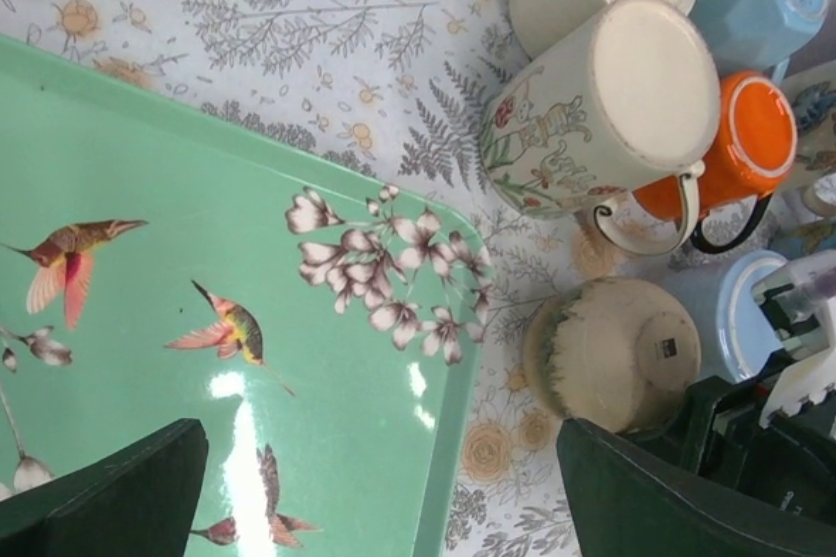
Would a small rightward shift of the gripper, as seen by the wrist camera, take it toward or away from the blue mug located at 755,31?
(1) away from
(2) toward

2

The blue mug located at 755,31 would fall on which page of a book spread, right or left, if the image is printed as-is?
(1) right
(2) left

1

